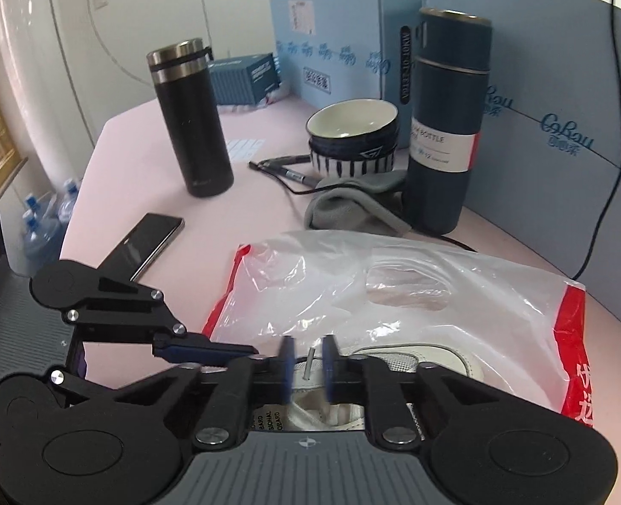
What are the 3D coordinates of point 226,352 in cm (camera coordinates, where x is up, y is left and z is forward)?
(-5.5, 4.7, 16.5)

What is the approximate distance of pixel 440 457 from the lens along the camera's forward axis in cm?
4.5

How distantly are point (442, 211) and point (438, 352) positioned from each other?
0.182m

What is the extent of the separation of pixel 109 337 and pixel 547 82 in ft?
1.253

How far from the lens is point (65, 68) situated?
45.54 inches

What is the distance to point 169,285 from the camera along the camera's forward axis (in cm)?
30.2

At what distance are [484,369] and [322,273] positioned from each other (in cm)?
15.5

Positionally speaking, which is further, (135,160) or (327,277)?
(135,160)

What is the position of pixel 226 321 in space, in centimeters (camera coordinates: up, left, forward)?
(-5.3, 6.6, 23.9)

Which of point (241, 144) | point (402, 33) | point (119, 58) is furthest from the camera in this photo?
point (119, 58)

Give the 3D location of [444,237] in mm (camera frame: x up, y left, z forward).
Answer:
(17, -142, 317)

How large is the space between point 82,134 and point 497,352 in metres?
2.001

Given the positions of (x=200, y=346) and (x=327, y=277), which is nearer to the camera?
(x=200, y=346)

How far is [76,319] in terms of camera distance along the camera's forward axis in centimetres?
13.7

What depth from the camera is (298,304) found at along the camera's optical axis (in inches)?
10.08

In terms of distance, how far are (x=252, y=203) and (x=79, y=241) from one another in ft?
0.892

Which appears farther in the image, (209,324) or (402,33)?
(402,33)

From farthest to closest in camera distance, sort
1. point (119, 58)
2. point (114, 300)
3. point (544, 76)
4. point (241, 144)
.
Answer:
point (119, 58) → point (241, 144) → point (544, 76) → point (114, 300)

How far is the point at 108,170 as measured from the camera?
0.542 metres

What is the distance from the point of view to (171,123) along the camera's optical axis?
0.340 m

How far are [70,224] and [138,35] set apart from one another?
1.736m

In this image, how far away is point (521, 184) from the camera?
0.893 feet

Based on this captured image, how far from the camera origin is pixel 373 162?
35.2 cm
